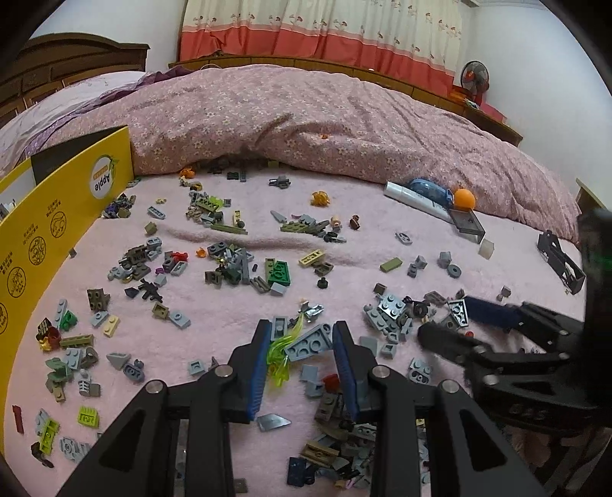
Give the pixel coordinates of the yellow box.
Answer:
(50, 226)

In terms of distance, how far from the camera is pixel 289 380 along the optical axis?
113mm

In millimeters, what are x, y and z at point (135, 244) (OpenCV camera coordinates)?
(-155, -19, 181)

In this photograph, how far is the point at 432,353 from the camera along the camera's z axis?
13.3cm

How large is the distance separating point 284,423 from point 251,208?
20.7 centimetres

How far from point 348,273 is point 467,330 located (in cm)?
11.1

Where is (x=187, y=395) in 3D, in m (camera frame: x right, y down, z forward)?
(-0.040, 0.047, 0.067)

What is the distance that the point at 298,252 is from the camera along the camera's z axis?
0.638 feet

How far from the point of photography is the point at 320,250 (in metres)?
0.195

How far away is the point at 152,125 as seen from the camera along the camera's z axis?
0.256 m

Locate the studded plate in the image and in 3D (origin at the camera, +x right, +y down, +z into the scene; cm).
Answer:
[311, 343], at (0.5, 4.2, 12.1)

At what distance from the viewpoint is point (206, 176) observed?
28.8 centimetres

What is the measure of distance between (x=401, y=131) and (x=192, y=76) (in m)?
0.465

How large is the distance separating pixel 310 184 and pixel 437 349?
0.797 ft

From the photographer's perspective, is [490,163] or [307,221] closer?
[307,221]

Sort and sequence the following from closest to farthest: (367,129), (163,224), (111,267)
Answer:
(111,267) → (163,224) → (367,129)

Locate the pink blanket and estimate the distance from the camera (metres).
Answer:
[383,214], 0.262 metres

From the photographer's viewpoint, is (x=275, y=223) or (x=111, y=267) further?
(x=275, y=223)

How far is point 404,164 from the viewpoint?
0.293 metres

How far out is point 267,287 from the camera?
15.7cm
